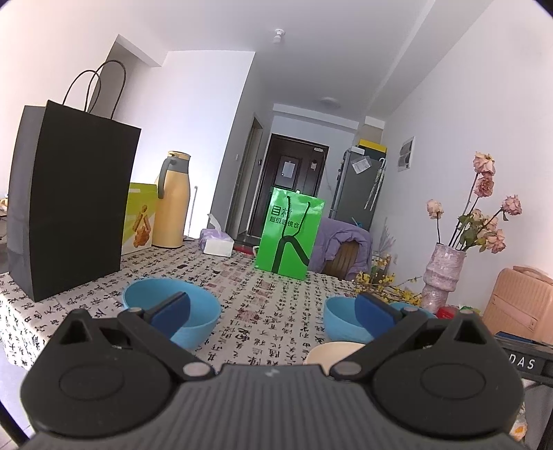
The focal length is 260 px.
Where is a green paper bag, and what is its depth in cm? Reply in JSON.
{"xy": [294, 214], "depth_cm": 85.0}
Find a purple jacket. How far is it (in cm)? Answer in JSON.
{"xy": [333, 232], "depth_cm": 154.6}
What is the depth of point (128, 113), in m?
3.145
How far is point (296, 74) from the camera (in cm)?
330.4
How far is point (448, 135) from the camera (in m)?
1.534
